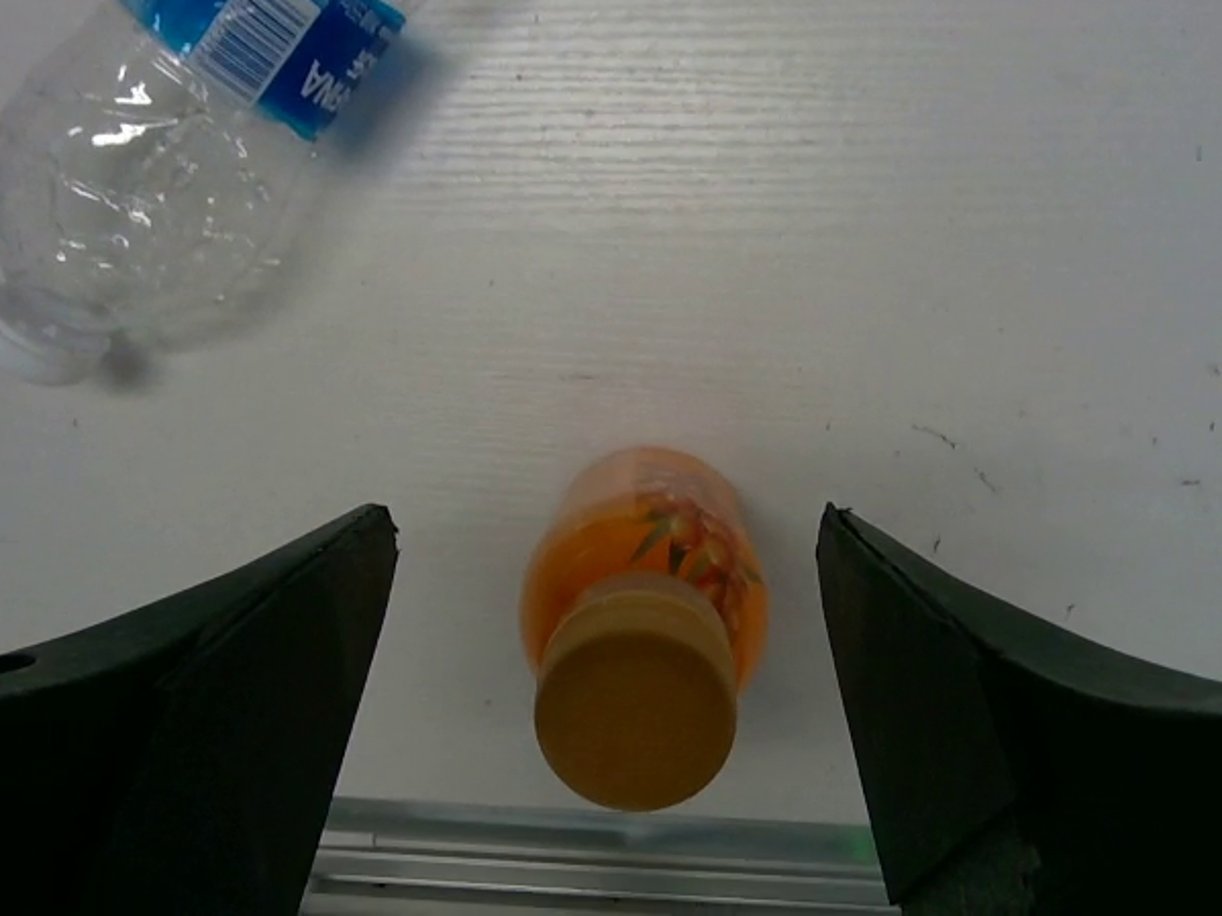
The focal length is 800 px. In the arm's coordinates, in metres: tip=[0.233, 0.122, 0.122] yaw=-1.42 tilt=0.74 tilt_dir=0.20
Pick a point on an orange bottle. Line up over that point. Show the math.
Orange bottle: pixel (645, 604)
Where the gripper would land: (630, 458)
Offset right in the picture ≈ 0.008 m
Offset up in the picture ≈ -0.013 m
Picture right, in the arm's axes = (cos(yaw), sin(yaw)) = (cos(-1.42), sin(-1.42)) = (0.150, -0.989)
Picture up, in the arm's axes = (-sin(yaw), cos(yaw)) = (0.989, 0.150)
Move = offset right * picture right + offset up * picture up = 0.008 * (0.150, -0.989) + (-0.013) * (0.989, 0.150) = (-0.012, -0.010) m
Goal = tip + move = (0.233, 0.122) + (-0.012, -0.010) = (0.221, 0.112) m
Distance to move = sqrt((-0.012)^2 + (-0.010)^2) = 0.016 m
Lined up to begin with (within 0.02 m)? 0.016 < 0.02, so yes
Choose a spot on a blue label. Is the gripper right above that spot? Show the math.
Blue label: pixel (268, 17)
Where the gripper would land: (630, 458)
Offset right in the picture ≈ -0.085 m
Offset up in the picture ≈ 0.110 m
Picture right, in the arm's axes = (cos(yaw), sin(yaw)) = (cos(-1.42), sin(-1.42)) = (0.150, -0.989)
Picture up, in the arm's axes = (-sin(yaw), cos(yaw)) = (0.989, 0.150)
Move = offset right * picture right + offset up * picture up = -0.085 * (0.150, -0.989) + 0.110 * (0.989, 0.150) = (0.096, 0.101) m
Goal = tip + move = (0.233, 0.122) + (0.096, 0.101) = (0.329, 0.223) m
Distance to move = sqrt(0.096^2 + 0.101^2) = 0.139 m
Lined up (within 0.02 m)? 0.139 >= 0.02, so no
